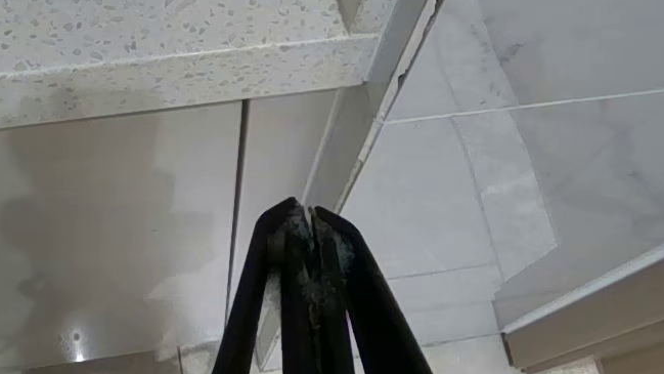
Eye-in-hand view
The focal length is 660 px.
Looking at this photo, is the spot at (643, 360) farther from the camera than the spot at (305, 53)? yes
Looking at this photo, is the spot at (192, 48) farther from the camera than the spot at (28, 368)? no
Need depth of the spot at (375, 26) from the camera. 11.1 inches
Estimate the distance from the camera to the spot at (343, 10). 11.1 inches
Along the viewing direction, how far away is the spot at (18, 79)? 10.4 inches
